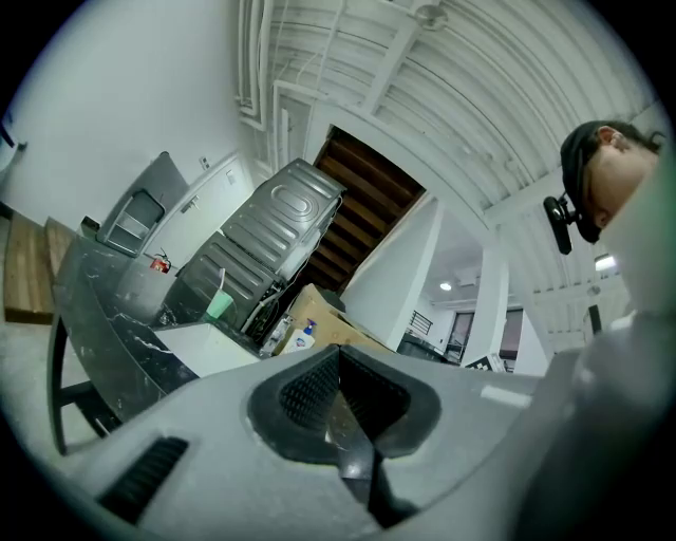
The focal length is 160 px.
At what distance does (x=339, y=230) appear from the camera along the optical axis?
2.208 meters

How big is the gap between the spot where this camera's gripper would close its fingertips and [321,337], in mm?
591

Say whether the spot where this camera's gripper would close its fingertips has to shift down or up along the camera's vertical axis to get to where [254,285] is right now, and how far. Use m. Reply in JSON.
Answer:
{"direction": "down", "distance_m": 0.064}

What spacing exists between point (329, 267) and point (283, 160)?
1.846 meters

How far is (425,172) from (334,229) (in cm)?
135.6

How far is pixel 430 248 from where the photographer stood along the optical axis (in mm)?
1246

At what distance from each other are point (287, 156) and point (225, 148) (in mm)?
948

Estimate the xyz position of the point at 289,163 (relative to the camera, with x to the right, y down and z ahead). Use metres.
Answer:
(-0.382, -0.802, 1.097)

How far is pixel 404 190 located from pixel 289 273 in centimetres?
153.9

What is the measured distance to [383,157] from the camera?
5.405 feet

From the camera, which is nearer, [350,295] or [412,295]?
[412,295]

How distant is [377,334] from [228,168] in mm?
3055

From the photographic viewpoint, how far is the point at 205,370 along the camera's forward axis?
1.188 ft

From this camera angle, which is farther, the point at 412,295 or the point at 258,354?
the point at 412,295

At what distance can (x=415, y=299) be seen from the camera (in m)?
1.075

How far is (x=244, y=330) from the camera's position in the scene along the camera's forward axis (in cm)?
78.7

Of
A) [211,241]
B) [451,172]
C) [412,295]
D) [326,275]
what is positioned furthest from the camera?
[326,275]

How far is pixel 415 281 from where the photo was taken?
1115 mm

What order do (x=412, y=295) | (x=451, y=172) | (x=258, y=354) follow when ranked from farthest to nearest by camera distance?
(x=451, y=172), (x=412, y=295), (x=258, y=354)

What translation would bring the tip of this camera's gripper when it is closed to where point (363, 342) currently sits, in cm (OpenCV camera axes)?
(10.3, 28.9, 54.8)

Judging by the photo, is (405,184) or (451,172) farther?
(405,184)

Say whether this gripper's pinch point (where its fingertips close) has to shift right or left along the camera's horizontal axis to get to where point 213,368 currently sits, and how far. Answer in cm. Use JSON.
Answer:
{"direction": "left", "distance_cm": 42.2}

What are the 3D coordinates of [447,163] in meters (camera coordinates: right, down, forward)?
(1.123, -1.060, 1.294)

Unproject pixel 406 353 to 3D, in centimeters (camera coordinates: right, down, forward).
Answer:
(52.1, 68.3, 109.0)

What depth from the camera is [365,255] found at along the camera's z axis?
2301mm

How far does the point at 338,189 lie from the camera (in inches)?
45.81

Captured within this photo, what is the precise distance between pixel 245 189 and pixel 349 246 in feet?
7.926
